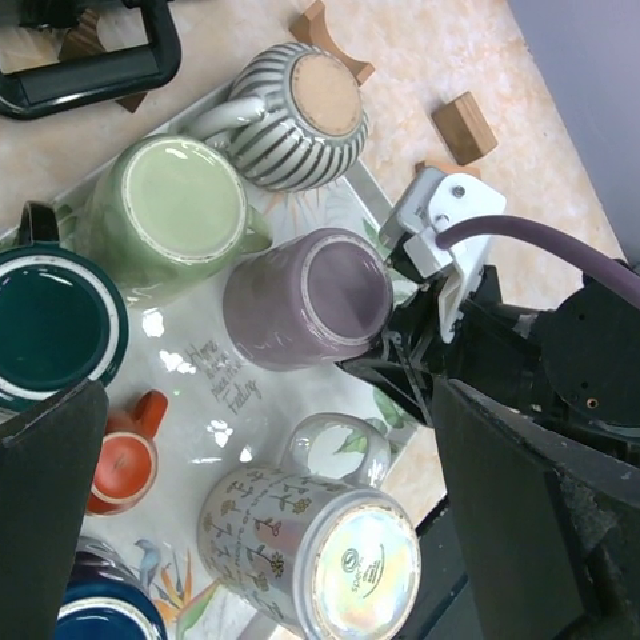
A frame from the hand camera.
1. In the camera view, is neither 'the gripper is right of the blue mug near column 106, row 612' nor 'the blue mug near column 106, row 612 is left of the gripper' false?
Yes
2. With x increasing to the right across the image, is the x-coordinate of the purple mug near column 306, row 300 less than that of the dark green mug near column 35, row 314?
No
3. After rotating the image 180 degrees, would the dark green mug near column 35, row 314 be shown lower than the blue mug near column 106, row 612?
Yes
4. Suppose the blue mug near column 106, row 612 was the goal and the gripper had been traveling to the right as the camera sees it. Has it overshot or stopped short?
Overshot
5. Reading the photo left to right like a line of English text, do you come to the dark green mug near column 35, row 314 before or after the photo's centre?
Before
